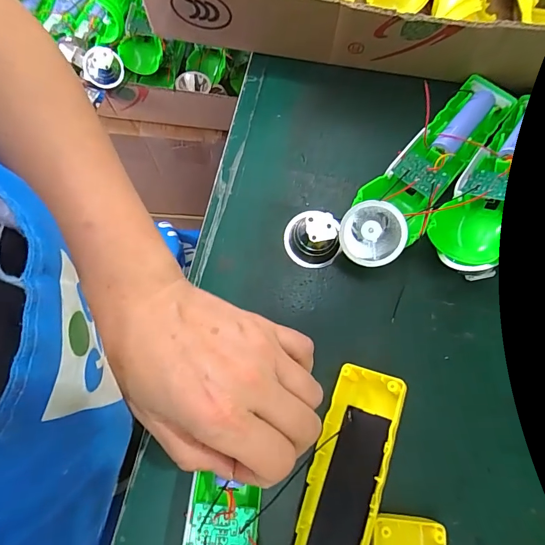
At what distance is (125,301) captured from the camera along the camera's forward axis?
19.2cm

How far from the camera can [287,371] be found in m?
0.207

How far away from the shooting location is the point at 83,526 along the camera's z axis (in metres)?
0.196

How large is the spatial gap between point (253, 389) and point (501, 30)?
29.7 cm

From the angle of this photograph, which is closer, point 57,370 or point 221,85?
point 57,370

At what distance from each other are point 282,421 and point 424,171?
20.0 cm

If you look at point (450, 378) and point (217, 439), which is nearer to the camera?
point (217, 439)

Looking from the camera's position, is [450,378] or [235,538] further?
[450,378]

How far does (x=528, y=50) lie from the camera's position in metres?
0.286

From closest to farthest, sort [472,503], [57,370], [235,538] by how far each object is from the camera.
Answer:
[57,370] < [235,538] < [472,503]

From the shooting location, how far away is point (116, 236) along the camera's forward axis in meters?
0.201

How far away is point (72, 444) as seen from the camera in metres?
0.155

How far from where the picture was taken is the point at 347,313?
0.925 ft

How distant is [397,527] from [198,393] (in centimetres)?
15.2

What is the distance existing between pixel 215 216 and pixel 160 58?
0.307 meters

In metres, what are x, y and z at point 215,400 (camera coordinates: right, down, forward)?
(-0.026, 0.058, 0.177)

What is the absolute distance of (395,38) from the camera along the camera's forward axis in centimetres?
29.2

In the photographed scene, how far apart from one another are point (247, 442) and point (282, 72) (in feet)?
0.977

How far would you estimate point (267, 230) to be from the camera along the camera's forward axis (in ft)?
0.961

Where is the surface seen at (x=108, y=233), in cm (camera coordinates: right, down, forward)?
(-8.5, -2.0, 20.0)

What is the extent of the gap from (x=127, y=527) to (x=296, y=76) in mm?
359

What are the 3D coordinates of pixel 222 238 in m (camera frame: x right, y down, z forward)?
(-0.038, -0.026, 0.292)

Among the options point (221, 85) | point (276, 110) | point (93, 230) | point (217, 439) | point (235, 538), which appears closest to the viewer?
point (217, 439)
